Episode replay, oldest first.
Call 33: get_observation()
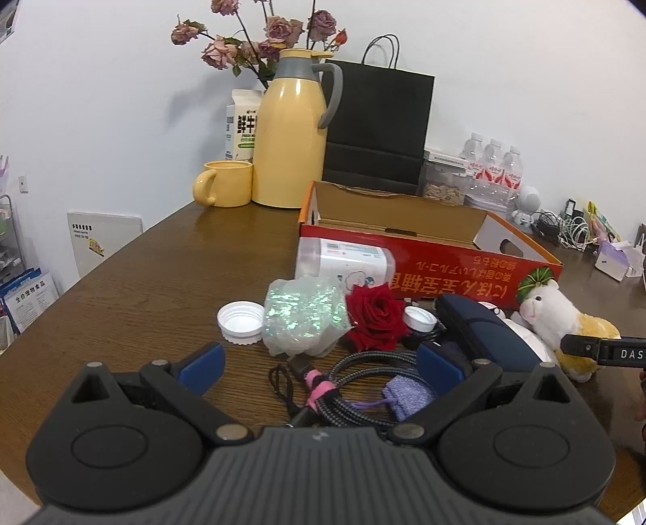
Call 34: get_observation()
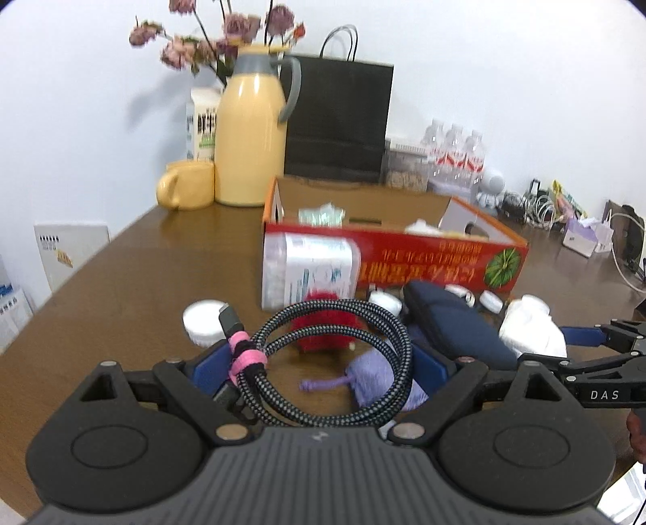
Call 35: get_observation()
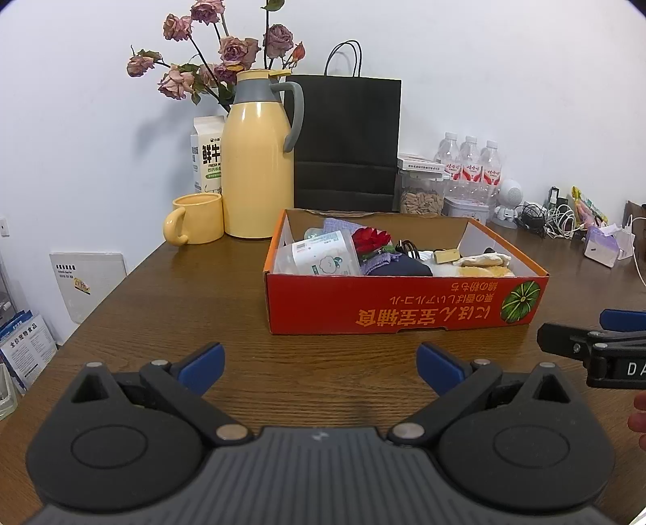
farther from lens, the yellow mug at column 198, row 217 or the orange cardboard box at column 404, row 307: the yellow mug
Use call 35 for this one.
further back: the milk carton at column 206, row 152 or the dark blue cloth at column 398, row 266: the milk carton
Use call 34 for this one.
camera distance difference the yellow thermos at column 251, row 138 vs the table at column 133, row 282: 7.9 inches
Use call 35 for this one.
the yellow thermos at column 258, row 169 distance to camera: 19.4 inches
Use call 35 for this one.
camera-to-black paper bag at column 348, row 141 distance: 23.9 inches
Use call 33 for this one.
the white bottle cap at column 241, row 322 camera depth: 9.0 inches
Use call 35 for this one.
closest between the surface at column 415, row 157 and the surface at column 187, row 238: the surface at column 187, row 238
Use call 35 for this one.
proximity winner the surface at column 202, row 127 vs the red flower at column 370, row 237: the red flower at column 370, row 237
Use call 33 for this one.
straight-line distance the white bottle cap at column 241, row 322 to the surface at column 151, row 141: 32.3 inches
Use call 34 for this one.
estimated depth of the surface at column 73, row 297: 9.7 inches
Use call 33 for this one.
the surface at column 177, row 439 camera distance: 2.0 inches
